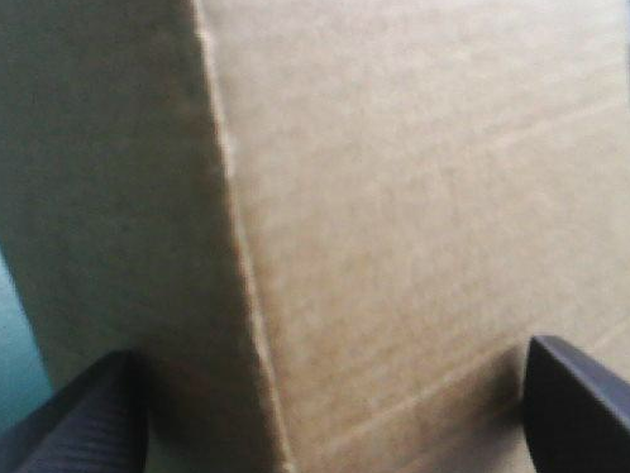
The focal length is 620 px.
Depth reading at the spot at pixel [600, 263] in millimetres?
142 mm
How far into the scene is the spot at pixel [593, 297], counting from the camera in millimetres?
141 mm
What's the range from the camera to the spot at pixel [38, 257] in millimetres?
141 mm
distance from camera to the spot at pixel [55, 455] in millimetres?
86 mm
Which has the larger distance to the camera, the spot at pixel [200, 137] or the spot at pixel [512, 315]?
The spot at pixel [512, 315]
Estimate the camera's range to the spot at pixel [52, 128]. Give it in millimetres.
116 mm
How far off is the spot at pixel [55, 455] from the spot at pixel [52, 128] in millimetres?
59 mm
